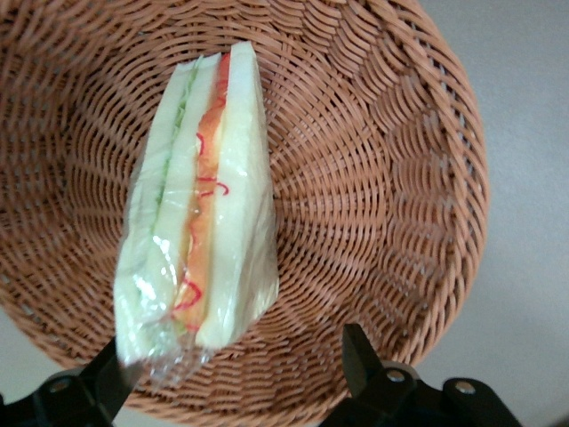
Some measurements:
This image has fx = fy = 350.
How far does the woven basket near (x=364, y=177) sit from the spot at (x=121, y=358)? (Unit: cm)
15.6 cm or so.
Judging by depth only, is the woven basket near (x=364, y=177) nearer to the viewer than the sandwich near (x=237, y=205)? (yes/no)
No
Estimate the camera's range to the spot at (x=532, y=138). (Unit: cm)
It's about 20.7 cm away.
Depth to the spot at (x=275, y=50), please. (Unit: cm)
Looks like 19.1 cm.
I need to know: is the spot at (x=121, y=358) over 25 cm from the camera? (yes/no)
No
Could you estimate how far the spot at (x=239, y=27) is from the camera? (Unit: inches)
Depth: 7.4 in.
